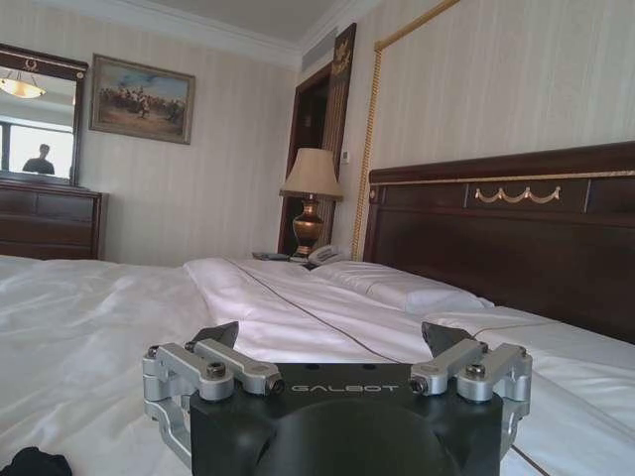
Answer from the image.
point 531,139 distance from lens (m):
1.38
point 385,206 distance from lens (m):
2.12
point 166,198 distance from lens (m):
3.46
